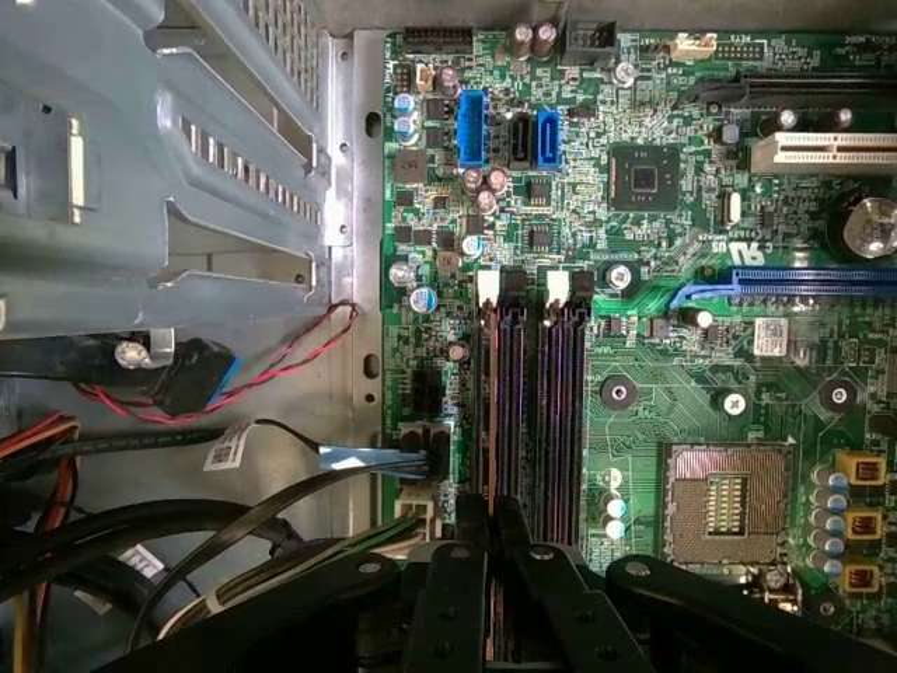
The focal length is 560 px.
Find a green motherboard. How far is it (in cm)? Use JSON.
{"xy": [718, 384], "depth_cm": 18.8}
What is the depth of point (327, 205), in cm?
19.1
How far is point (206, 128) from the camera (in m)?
0.097
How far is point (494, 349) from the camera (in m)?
0.179
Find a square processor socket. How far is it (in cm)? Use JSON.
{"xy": [723, 490], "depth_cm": 18.9}
